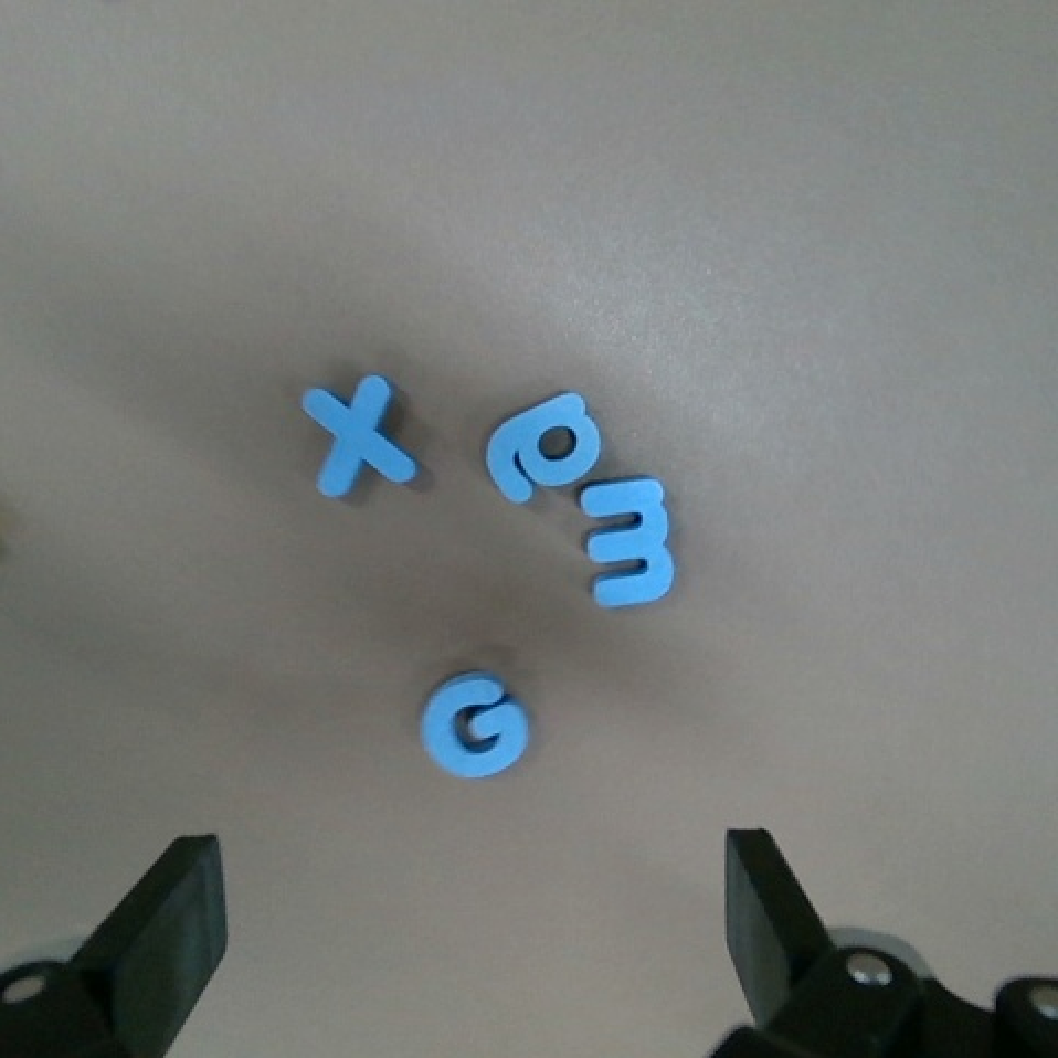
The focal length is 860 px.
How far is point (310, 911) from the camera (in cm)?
28.4
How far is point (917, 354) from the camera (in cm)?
24.3
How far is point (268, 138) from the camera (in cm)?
23.7
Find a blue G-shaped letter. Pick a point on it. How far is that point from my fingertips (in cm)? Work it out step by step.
Where the fingertips would meet: at (476, 844), depth ~ 16.4 cm
Blue G-shaped letter: at (471, 727), depth ~ 26.5 cm
Ahead = object depth - fingertip depth = 26.5 - 16.4 = 10.1 cm
Right of the fingertips ~ -0.8 cm
Down from the fingertips ~ 0.0 cm
Distance = sqrt(ahead**2 + right**2 + down**2) = sqrt(10.1**2 + (-0.8)**2 + 0.0**2) = 10.1 cm
